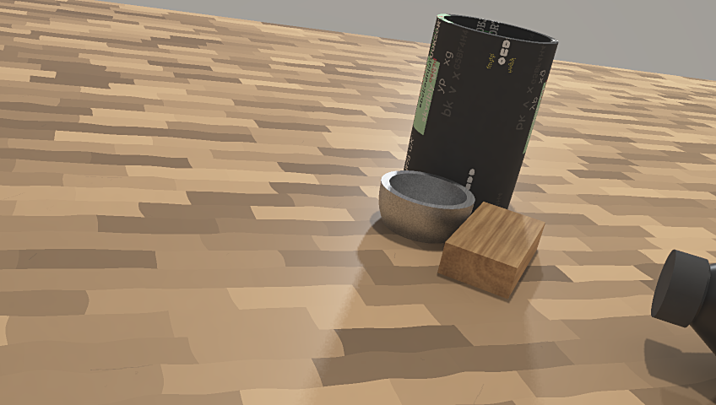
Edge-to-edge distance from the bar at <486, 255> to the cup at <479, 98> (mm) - 14 millimeters
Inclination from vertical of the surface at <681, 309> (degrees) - 10 degrees
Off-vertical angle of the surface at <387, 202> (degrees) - 5 degrees
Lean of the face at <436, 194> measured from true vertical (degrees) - 8 degrees
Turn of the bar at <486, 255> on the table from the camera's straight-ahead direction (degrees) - 20 degrees
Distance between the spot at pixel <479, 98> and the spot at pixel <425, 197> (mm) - 62 millimeters
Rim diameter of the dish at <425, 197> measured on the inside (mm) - 42 millimeters
